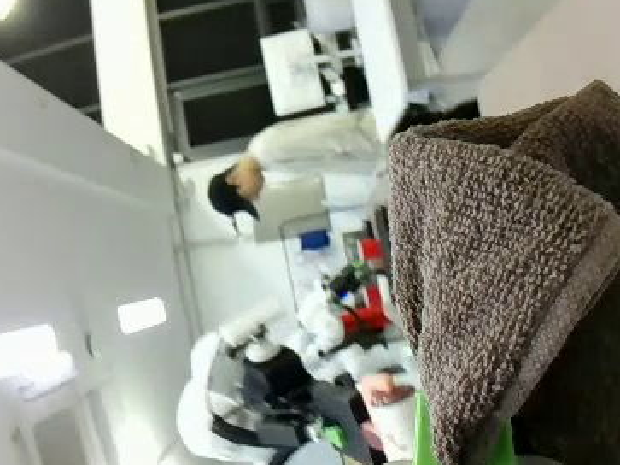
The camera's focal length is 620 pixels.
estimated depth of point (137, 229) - 4769 millimetres.
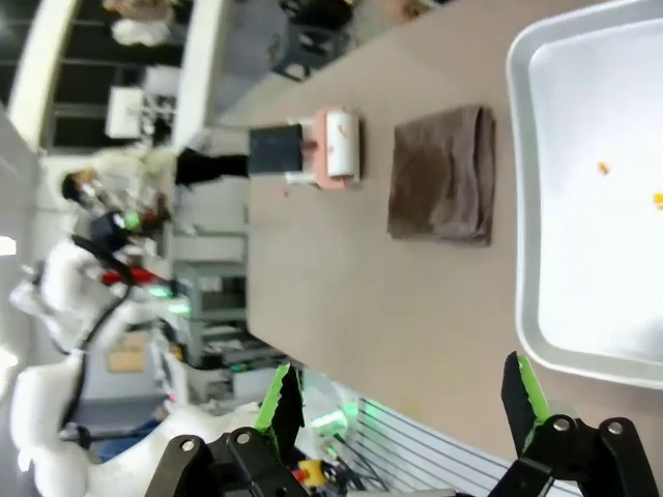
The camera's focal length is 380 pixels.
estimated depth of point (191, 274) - 2146 millimetres.
